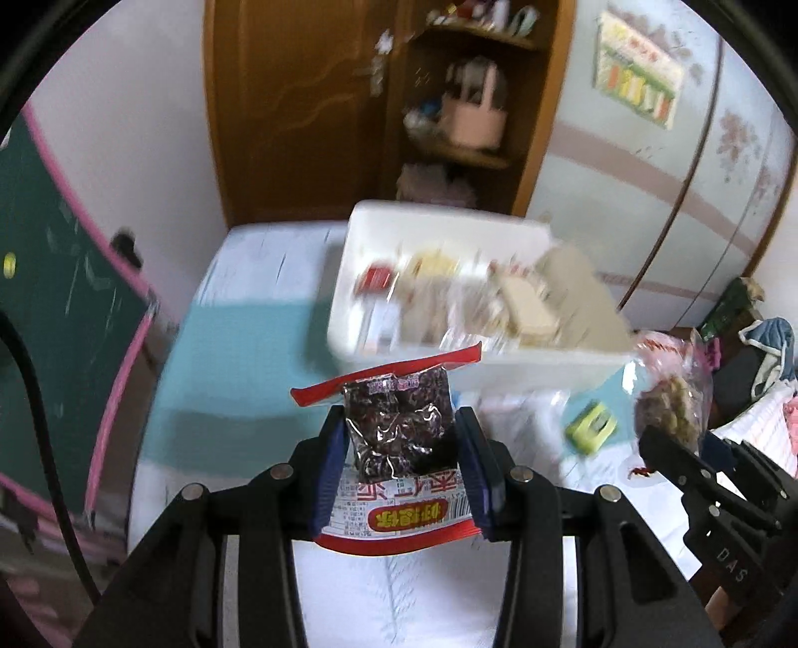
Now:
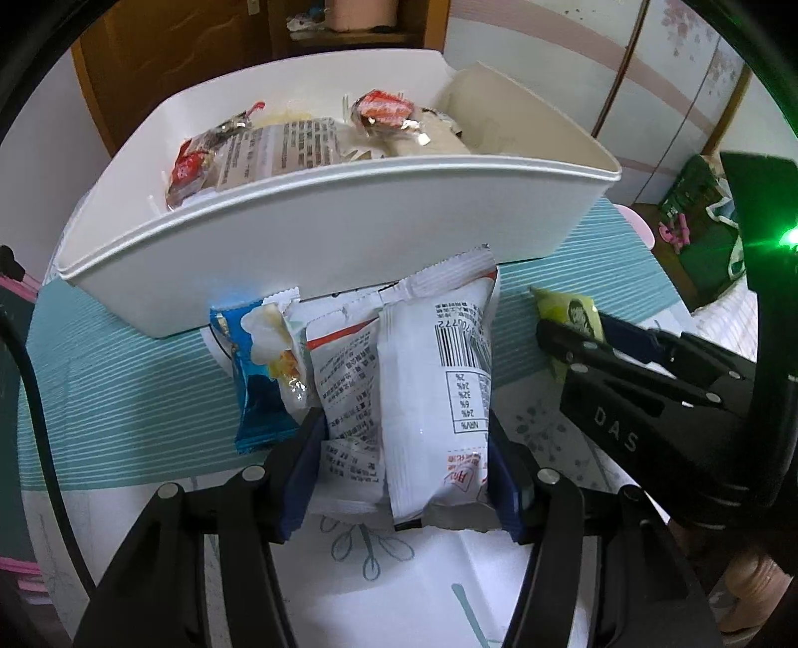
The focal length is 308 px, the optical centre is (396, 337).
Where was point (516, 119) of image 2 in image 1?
[585, 299]
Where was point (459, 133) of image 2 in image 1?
[548, 294]
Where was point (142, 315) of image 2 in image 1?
hidden
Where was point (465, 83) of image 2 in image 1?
[558, 256]
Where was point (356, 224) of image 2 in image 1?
[505, 374]
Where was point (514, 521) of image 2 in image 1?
on the gripper
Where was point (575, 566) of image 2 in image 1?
on the gripper
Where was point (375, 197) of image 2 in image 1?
[519, 366]
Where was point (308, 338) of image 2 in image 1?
hidden
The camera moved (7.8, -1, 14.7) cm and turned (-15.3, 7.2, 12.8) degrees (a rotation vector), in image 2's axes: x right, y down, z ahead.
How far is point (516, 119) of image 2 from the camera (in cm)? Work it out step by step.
Match in image 1: (585, 299)
Lens distortion: too large to triangulate
Estimated depth ~ 19.0 cm
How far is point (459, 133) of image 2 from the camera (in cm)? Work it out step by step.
Match in image 1: (548, 294)
Lens distortion: too large to triangulate
Estimated depth ~ 25.5 cm
